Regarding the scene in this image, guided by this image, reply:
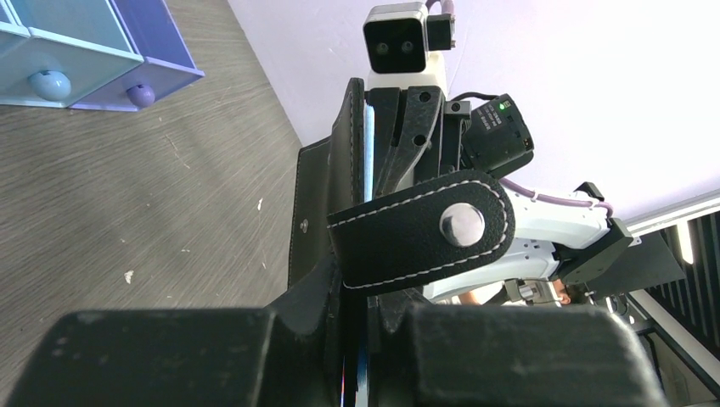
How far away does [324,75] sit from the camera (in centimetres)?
71.0

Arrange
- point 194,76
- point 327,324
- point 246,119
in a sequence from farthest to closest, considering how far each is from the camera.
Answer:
point 246,119
point 194,76
point 327,324

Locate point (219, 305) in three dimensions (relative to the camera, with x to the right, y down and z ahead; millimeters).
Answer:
(-131, 94, 340)

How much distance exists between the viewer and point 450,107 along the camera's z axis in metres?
0.26

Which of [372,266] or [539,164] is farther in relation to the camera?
[539,164]

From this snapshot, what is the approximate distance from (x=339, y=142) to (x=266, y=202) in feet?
1.28

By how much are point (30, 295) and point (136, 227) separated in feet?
0.30

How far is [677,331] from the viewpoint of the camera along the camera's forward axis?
3624mm

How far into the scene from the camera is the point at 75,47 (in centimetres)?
20.0

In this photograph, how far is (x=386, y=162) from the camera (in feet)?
0.73

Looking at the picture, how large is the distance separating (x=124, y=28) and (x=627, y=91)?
0.80 m

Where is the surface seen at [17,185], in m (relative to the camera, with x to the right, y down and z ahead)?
(-0.205, -0.012, 0.218)

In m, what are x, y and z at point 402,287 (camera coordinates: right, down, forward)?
(0.010, 0.019, 0.084)

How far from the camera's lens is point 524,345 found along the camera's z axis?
0.104 ft

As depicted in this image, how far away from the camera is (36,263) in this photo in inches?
8.32

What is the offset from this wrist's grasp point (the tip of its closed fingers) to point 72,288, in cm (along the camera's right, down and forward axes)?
(-17.4, 3.4, 7.4)

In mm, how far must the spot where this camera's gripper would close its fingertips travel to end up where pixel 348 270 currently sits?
64

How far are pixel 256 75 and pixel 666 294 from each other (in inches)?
187.55

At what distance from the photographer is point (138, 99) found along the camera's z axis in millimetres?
290

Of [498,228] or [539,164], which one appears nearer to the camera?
[498,228]

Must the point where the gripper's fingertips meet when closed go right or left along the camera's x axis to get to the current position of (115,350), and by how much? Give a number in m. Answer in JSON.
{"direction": "left", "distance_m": 0.018}

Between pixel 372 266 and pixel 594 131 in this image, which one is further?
pixel 594 131

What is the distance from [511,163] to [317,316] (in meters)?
0.30

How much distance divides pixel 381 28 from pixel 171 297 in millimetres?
260

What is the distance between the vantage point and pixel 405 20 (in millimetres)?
244

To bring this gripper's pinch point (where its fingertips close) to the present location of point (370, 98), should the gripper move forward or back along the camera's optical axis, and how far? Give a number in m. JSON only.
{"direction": "forward", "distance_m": 0.101}

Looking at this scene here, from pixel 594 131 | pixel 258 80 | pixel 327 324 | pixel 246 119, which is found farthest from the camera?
pixel 594 131
